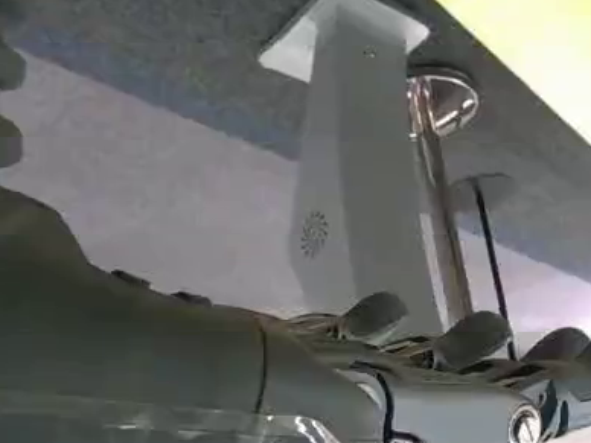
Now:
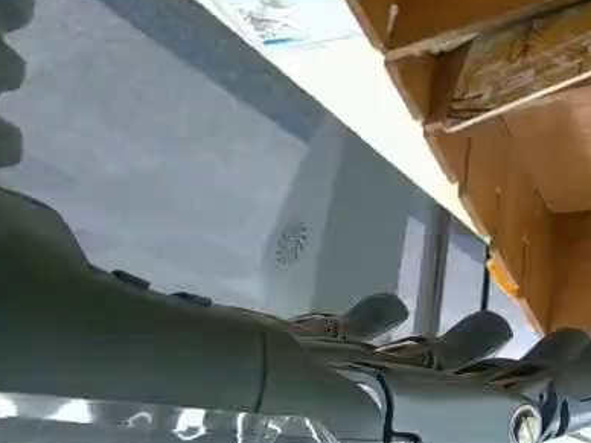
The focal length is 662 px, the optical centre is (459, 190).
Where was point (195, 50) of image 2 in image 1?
[164, 94]
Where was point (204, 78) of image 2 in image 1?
[178, 120]
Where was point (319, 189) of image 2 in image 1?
[330, 180]
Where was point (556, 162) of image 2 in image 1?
out of view
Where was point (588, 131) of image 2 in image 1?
out of view
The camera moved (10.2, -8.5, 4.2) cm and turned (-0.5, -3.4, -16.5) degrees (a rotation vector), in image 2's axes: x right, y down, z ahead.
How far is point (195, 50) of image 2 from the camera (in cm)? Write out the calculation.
In image 1: (164, 94)
Lens distortion: small
Without the rotation = (164, 94) rotated by (0.5, 3.4, 16.5) degrees = (248, 18)
Disparity in x = 248 - 195 = 53 px
Pixels from centre = 248 - 459 = -211 px
Depth = (focal length * move right - pixels from centre * move ahead) / disparity = (662 * 10.2 - (-211) * 4.2) / 53 = (6752.4 - (-886.2)) / 53 = 7638.6 / 53 = 144.1 cm
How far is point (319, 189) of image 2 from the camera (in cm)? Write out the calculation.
In image 1: (330, 180)
Lens distortion: small
Without the rotation = (330, 180) rotated by (0.5, 3.4, 16.5) degrees = (379, 144)
Disparity in x = 379 - 319 = 60 px
Pixels from centre = 379 - 459 = -80 px
Depth = (focal length * move right - pixels from centre * move ahead) / disparity = (662 * 10.2 - (-80) * 4.2) / 60 = (6752.4 - (-336)) / 60 = 7088.4 / 60 = 118.1 cm
